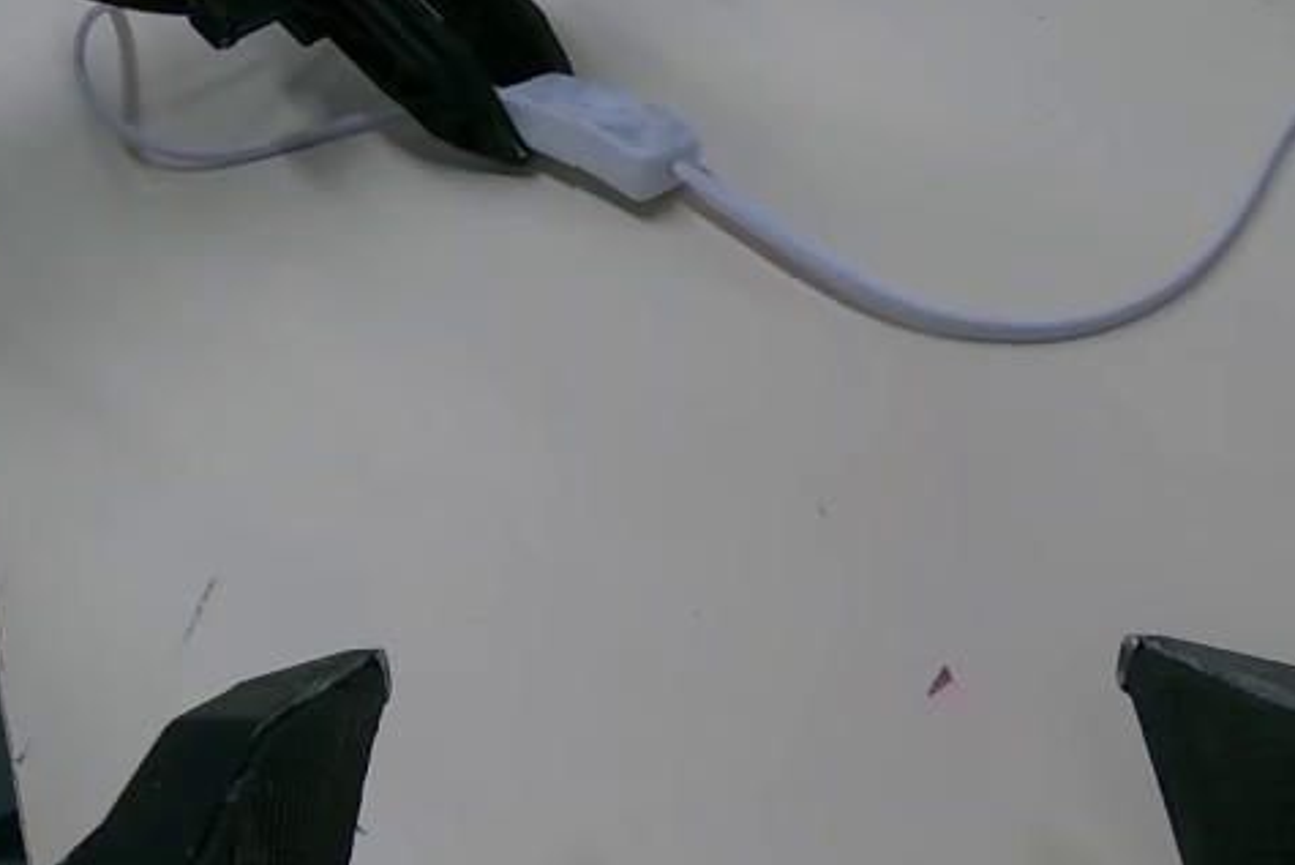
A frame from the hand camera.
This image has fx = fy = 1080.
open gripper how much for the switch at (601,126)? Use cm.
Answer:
2.6
